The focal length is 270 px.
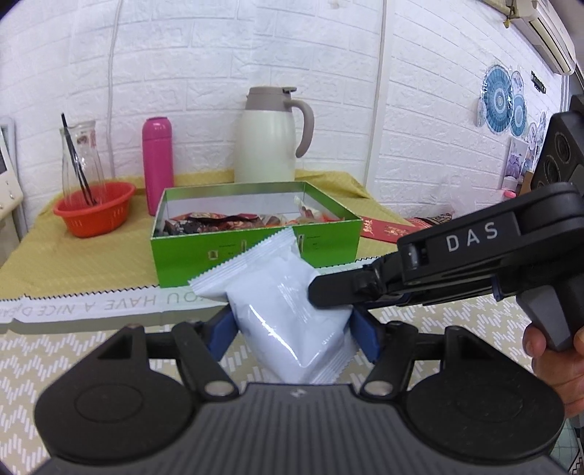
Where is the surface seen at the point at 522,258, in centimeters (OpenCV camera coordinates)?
(8.2, 0.6, 7.6)

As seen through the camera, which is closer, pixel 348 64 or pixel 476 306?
pixel 476 306

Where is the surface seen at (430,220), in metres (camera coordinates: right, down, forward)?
(0.424, -0.073, 0.818)

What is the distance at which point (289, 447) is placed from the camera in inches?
1.64

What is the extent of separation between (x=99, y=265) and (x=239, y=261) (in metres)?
0.306

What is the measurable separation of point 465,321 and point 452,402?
0.990ft

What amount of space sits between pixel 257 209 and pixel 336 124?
1.049ft

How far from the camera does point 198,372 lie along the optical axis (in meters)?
0.066

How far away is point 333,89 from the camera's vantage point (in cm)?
59.4

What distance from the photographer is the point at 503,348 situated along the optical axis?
243 millimetres

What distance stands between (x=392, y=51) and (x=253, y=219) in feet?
2.037

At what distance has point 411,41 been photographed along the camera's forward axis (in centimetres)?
58.5

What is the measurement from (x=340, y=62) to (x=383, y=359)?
0.692 meters

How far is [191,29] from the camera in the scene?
411mm

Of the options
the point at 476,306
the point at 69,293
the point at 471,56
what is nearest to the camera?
the point at 69,293

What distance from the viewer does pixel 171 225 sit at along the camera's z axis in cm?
33.4

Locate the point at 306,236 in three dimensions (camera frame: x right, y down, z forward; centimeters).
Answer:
(0.7, -0.8, 34.1)

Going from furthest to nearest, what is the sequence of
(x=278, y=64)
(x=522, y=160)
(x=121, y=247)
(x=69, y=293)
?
(x=522, y=160)
(x=278, y=64)
(x=121, y=247)
(x=69, y=293)

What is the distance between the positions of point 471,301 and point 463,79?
32.72 inches

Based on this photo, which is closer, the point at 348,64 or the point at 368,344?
the point at 368,344

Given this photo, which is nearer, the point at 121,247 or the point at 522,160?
the point at 121,247

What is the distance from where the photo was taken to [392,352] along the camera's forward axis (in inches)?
3.06

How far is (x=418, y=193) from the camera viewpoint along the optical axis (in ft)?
2.797
